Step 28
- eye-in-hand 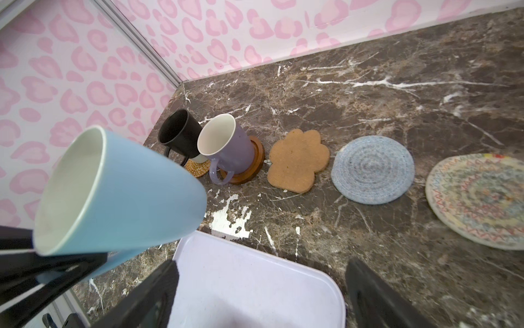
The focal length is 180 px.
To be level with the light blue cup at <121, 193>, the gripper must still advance 0.036 m.
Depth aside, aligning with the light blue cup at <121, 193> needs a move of 0.086 m left and 0.019 m up.
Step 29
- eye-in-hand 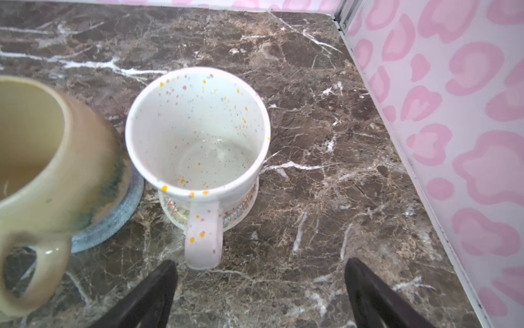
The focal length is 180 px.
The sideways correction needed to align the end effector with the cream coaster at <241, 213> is 0.018 m left.
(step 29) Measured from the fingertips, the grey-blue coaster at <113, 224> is 0.158 m away.
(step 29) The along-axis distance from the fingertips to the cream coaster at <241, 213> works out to 0.089 m.
